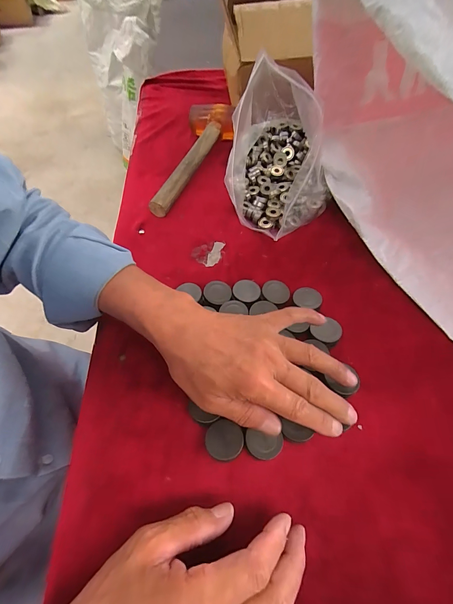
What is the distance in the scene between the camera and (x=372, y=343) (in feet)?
1.040

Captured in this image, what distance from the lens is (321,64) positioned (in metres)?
0.382

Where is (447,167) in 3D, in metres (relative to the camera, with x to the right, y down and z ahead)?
(0.369, -0.226, 0.496)

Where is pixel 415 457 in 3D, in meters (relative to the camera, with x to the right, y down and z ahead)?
(0.168, 0.137, 0.263)

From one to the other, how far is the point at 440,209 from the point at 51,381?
605 mm

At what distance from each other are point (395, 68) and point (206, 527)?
0.590 metres

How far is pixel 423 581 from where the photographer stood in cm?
21.3

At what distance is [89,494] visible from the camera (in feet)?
0.844

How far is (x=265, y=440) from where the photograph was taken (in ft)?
0.835

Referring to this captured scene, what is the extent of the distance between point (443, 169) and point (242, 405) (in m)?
0.526

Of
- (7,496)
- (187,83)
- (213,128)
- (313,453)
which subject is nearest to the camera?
(313,453)

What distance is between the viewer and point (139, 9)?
1.497m

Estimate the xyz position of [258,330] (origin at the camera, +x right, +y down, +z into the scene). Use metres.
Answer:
(0.028, 0.024, 0.257)

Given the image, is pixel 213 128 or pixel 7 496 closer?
pixel 7 496

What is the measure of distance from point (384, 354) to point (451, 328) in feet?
0.277

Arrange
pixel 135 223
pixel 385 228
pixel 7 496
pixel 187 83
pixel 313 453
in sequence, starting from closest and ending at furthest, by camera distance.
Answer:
pixel 313 453 → pixel 7 496 → pixel 385 228 → pixel 135 223 → pixel 187 83

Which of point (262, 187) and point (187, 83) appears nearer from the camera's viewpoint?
point (262, 187)

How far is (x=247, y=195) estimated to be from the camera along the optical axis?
0.448 meters

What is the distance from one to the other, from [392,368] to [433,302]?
10.2 centimetres

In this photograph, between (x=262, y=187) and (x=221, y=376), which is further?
(x=262, y=187)

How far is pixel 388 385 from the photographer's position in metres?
0.299

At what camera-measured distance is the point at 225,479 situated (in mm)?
255

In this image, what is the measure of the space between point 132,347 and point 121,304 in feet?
0.249
